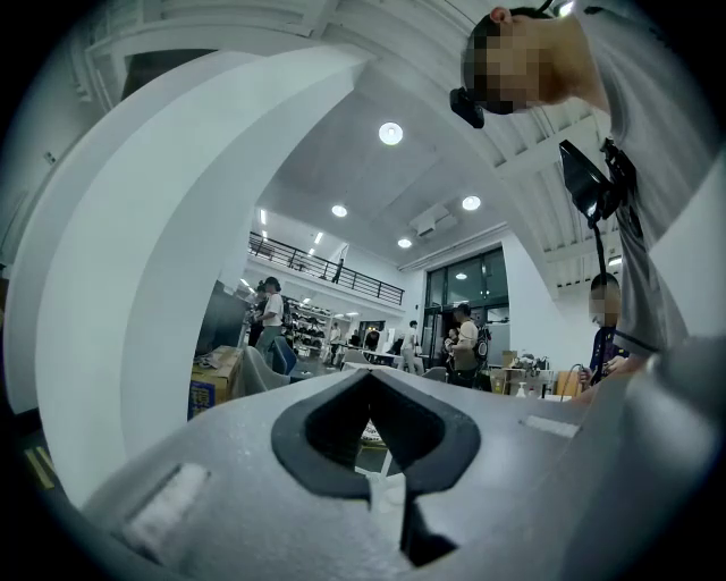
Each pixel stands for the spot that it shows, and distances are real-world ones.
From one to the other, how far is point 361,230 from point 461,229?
141.68 inches

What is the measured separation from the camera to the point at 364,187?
472.0cm

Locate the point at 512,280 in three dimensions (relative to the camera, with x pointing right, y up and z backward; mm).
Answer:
(4001, 106, -3832)

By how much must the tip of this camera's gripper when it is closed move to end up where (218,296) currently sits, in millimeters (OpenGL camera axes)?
(-740, -6, -590)

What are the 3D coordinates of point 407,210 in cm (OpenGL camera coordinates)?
(136.5, 238.9, -516.5)

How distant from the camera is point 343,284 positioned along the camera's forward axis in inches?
251.61

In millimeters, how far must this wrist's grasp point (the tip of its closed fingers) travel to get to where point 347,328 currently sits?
6265

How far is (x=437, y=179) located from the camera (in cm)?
398.3

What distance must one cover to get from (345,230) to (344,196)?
149.5 centimetres

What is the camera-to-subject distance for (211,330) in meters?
0.693

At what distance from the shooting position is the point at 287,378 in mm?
862

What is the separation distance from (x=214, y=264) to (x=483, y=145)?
1.879m

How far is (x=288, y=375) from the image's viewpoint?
0.945 m

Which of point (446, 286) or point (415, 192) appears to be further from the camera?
point (446, 286)

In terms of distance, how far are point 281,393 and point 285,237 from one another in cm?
664.9

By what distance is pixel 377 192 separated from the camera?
4.799 m

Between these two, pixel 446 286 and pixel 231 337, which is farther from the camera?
pixel 446 286

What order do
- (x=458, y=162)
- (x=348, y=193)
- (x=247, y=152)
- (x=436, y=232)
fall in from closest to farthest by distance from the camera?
(x=247, y=152)
(x=458, y=162)
(x=348, y=193)
(x=436, y=232)

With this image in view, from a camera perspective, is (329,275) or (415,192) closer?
(415,192)

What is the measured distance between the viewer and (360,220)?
234.22 inches

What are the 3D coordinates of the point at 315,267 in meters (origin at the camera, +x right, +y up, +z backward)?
(-1.764, 0.630, -5.974)

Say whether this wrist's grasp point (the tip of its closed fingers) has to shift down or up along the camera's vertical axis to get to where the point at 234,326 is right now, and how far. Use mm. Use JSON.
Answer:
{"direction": "down", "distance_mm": 299}

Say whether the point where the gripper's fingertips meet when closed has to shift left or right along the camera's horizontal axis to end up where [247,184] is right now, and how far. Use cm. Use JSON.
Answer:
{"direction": "left", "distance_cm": 25.6}

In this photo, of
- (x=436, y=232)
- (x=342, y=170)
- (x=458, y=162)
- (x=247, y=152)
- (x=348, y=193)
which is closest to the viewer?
(x=247, y=152)

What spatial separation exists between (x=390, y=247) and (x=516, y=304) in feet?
16.094

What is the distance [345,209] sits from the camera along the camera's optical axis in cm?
549.0

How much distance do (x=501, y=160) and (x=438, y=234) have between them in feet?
15.649
